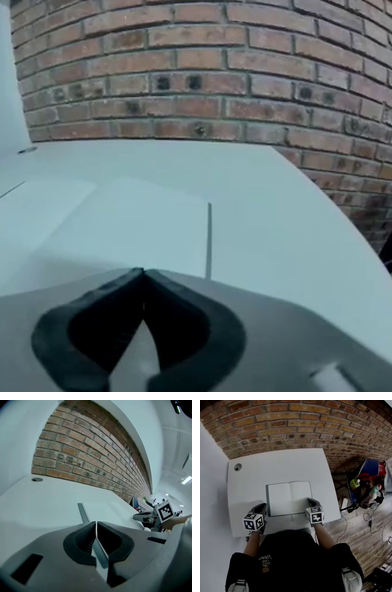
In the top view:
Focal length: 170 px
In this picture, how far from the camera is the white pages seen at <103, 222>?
~16.4cm
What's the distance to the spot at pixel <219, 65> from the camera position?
~37.7cm
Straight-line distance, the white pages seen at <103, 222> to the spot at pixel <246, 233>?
~14.9cm
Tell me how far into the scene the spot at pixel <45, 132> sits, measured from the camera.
~42.5cm
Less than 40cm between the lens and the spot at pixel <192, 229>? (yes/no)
yes
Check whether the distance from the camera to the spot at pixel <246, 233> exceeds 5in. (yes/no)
yes
